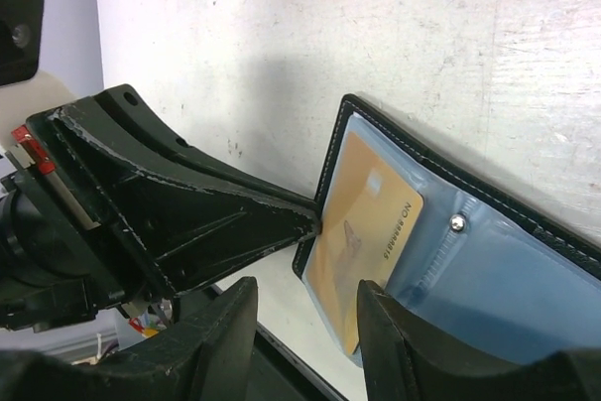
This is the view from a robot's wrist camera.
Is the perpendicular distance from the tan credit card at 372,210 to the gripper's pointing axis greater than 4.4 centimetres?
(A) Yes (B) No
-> (B)
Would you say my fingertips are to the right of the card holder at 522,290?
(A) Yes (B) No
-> (B)
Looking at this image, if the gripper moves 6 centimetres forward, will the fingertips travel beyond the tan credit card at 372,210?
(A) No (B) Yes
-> (B)
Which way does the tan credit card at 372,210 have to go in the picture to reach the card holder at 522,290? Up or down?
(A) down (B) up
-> (A)
